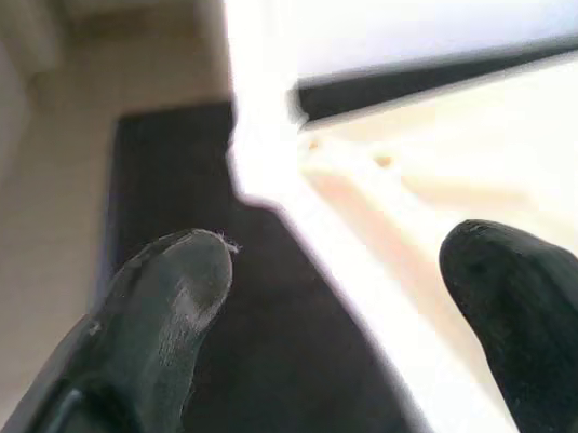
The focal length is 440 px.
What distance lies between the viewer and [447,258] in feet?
0.320

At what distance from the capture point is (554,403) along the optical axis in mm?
64

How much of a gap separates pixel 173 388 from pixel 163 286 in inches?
0.66

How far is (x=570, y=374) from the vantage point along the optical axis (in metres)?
0.061

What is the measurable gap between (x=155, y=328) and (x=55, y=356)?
0.013 m

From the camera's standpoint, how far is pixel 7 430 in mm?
57

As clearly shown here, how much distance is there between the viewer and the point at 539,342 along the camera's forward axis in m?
0.067

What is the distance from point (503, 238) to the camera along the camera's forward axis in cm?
7.7

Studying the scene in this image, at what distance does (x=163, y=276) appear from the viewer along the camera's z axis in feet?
0.241

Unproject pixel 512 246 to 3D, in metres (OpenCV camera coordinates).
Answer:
(0.038, 0.005, 0.072)

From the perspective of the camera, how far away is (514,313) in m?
0.073

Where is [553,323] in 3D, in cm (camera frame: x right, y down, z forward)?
(4.0, 1.6, 6.5)

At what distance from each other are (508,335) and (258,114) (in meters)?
0.299

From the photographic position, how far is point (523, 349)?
7.1cm

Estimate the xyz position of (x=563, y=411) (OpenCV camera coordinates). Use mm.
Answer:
(40, 29, 62)

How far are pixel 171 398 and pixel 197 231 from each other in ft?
0.118
